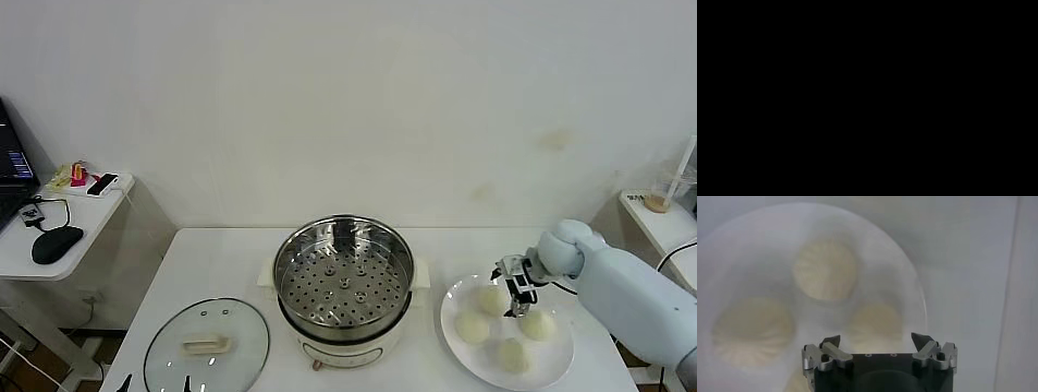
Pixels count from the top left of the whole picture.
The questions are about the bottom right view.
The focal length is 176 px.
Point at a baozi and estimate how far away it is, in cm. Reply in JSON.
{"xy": [875, 321], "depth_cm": 26.2}
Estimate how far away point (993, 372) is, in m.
0.345
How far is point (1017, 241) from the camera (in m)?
0.346
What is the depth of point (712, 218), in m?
0.204
